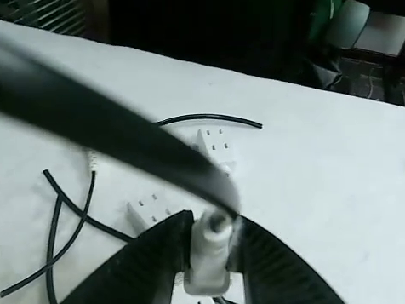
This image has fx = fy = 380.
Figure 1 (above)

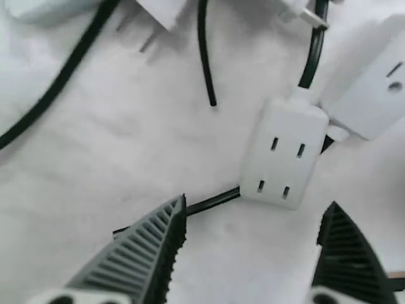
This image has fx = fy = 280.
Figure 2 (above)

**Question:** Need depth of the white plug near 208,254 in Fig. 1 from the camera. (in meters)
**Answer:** 0.122 metres.

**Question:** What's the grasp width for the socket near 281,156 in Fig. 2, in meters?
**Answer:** 0.032 metres.

